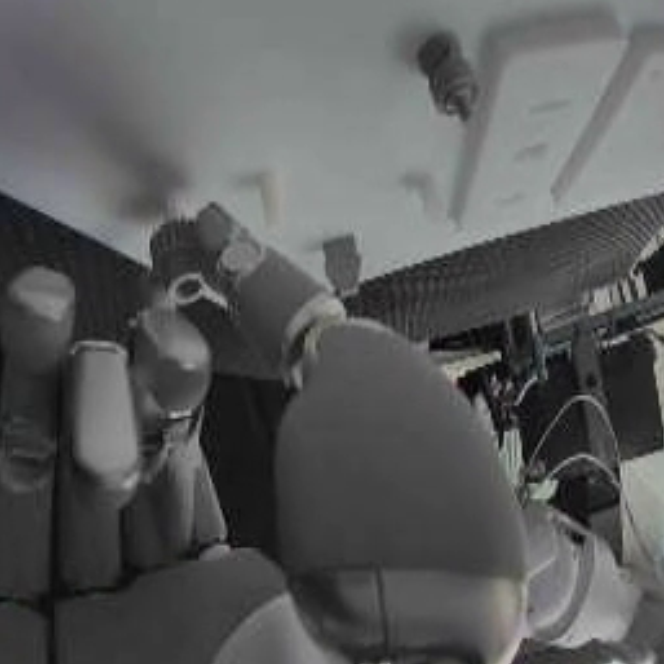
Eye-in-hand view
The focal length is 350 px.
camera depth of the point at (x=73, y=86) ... 64 mm
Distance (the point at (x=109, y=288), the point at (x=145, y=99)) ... 128 mm
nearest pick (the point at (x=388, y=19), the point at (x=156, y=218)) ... the point at (x=388, y=19)
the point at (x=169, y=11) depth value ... 61 mm
